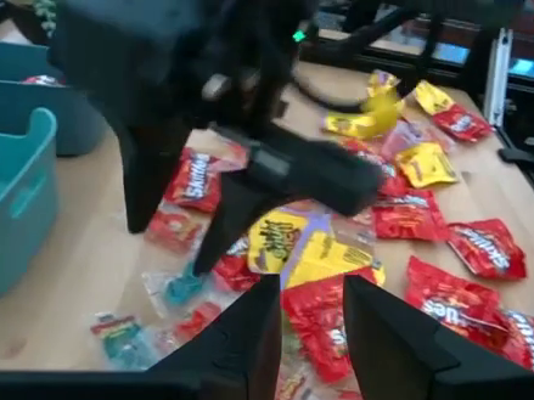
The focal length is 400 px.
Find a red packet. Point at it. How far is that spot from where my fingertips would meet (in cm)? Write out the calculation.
Where the fingertips would meet: pixel (319, 292), depth ~ 11.0 cm
Red packet: pixel (487, 248), depth ~ 36.2 cm
Ahead = object depth - fingertip depth = 36.2 - 11.0 = 25.2 cm
Right of the fingertips ~ 17.8 cm
Down from the fingertips ~ 0.5 cm
Total distance = sqrt(ahead**2 + right**2 + down**2) = sqrt(25.2**2 + 17.8**2 + 0.5**2) = 30.9 cm
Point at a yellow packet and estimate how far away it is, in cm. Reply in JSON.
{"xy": [423, 163], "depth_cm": 44.4}
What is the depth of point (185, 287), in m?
0.289
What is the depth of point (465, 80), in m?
0.667
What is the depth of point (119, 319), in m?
0.264
